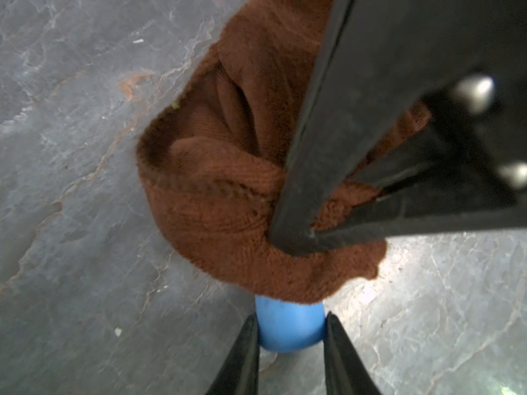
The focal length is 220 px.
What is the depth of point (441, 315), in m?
0.121
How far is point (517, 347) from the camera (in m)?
0.123
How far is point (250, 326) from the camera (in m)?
0.084
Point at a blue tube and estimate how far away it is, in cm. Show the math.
Location: (291, 324)
Opposite edges: (258, 323), (324, 330)
Size in the image = √((324 − 258)² + (330 − 323)²) = 66 px
Real size ≈ 2.5 cm
Depth = focal length × real size / size in the image = 220 × 2.5 / 66 = 8.3 cm
